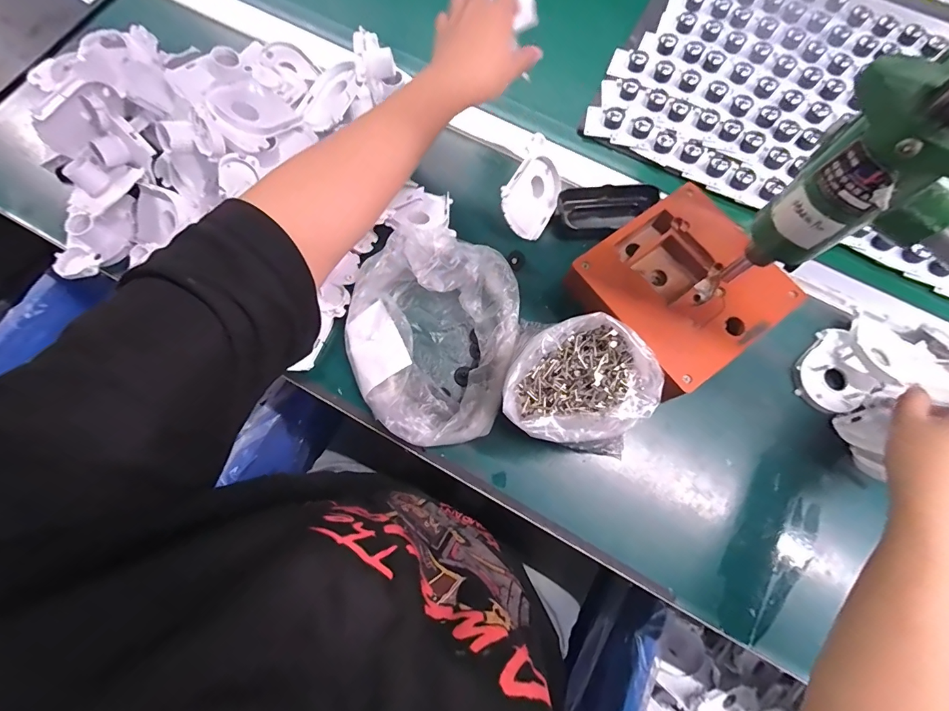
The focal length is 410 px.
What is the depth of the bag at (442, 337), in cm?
39.8
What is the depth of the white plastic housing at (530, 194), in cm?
45.2
